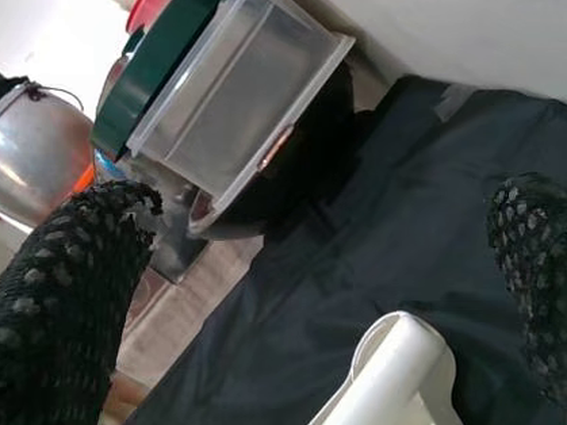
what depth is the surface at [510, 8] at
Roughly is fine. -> 11 inches
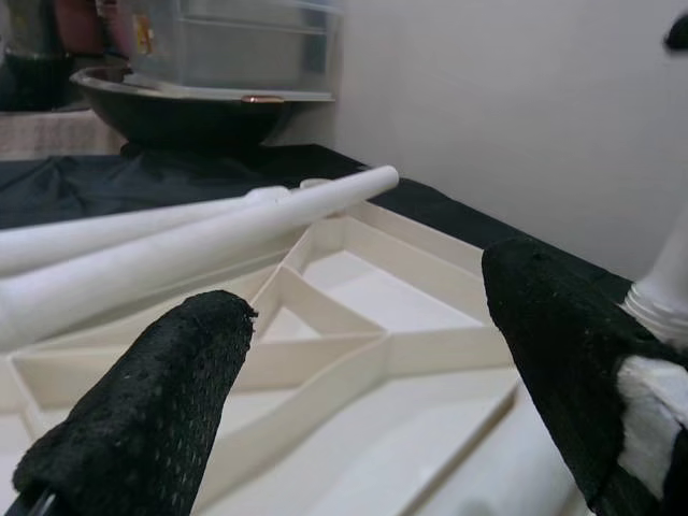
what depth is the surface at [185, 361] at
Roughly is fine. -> 3 inches
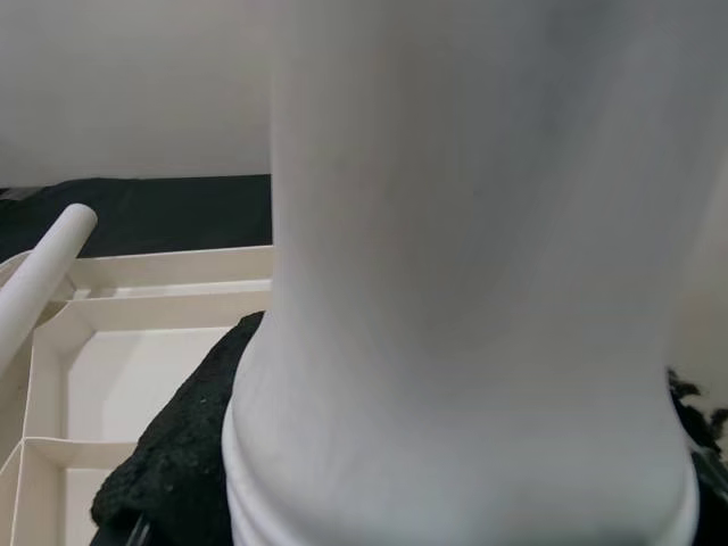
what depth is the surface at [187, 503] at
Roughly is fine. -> 2 inches
